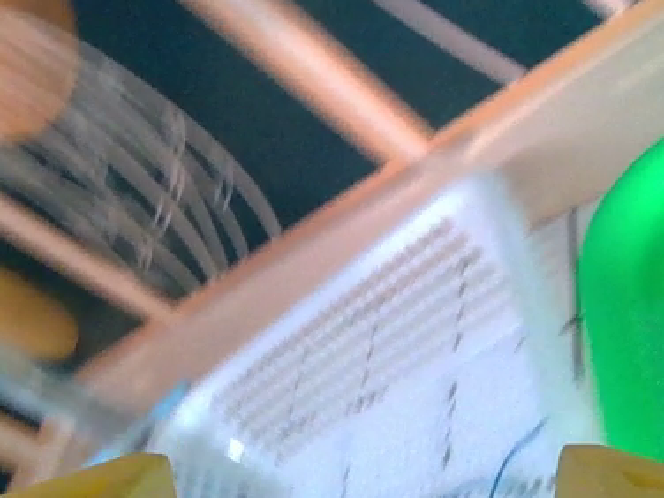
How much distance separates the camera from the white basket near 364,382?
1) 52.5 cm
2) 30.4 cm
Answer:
1
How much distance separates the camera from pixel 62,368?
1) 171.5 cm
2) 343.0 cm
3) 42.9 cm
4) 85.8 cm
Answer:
4
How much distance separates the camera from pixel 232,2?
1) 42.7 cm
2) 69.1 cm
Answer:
1
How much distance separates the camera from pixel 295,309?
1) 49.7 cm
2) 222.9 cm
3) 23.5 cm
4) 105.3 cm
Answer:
1
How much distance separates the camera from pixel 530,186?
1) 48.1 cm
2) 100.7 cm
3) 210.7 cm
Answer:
1
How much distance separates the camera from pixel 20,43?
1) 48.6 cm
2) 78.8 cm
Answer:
1
